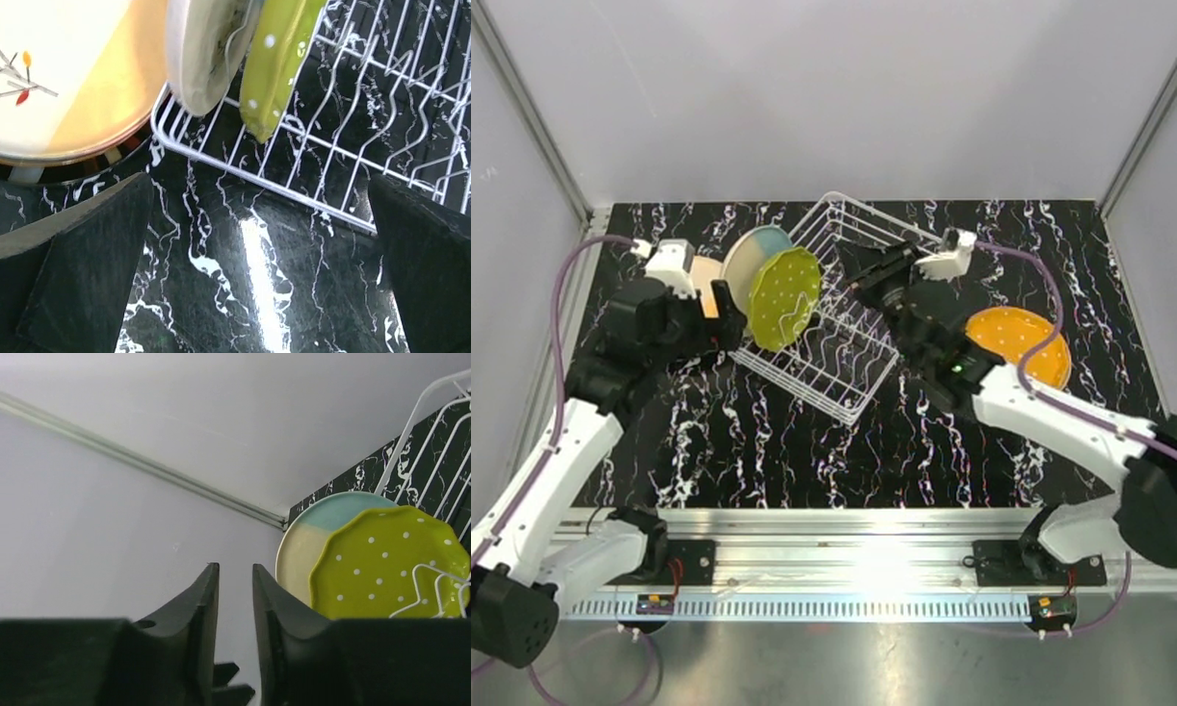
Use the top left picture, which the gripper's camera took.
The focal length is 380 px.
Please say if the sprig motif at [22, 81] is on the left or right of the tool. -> That's left.
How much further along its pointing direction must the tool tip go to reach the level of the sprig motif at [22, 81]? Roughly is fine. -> Approx. 14 cm.
